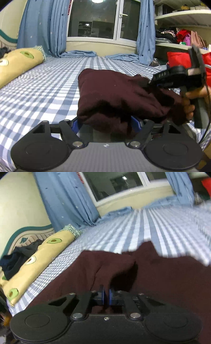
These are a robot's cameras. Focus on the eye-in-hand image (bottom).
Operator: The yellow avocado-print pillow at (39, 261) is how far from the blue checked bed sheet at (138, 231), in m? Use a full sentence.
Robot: The vector from the blue checked bed sheet at (138, 231) to the yellow avocado-print pillow at (39, 261) has a length of 0.703 m.
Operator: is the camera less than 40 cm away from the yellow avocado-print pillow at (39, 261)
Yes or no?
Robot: No.
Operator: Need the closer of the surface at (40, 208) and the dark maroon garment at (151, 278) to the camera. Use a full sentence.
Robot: Between the surface at (40, 208) and the dark maroon garment at (151, 278), the one closer to the camera is the dark maroon garment at (151, 278).
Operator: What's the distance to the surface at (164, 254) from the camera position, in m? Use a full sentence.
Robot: Along the camera's viewing axis, the surface at (164, 254) is 0.257 m out.
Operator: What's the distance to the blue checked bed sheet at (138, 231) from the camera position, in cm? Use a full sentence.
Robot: From the lens, the blue checked bed sheet at (138, 231) is about 48.1 cm away.
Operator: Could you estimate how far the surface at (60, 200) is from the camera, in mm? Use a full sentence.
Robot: From where the picture was taken, the surface at (60, 200) is about 1243 mm away.
